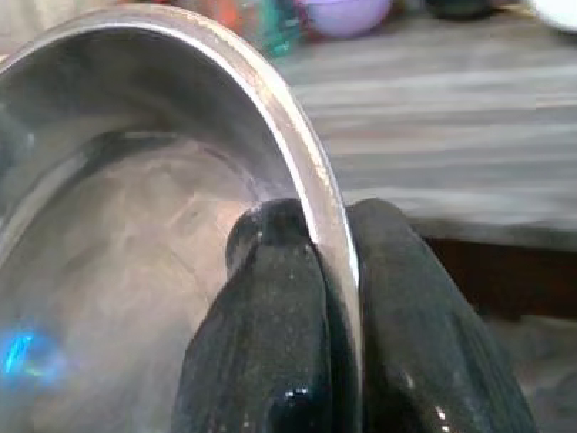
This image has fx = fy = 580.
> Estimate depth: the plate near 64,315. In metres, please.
0.164
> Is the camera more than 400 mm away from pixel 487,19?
Yes
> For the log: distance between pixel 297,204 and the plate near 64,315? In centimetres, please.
10.4
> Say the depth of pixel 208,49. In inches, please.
4.1
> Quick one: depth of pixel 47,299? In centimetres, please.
16.8
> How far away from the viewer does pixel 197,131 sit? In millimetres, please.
142
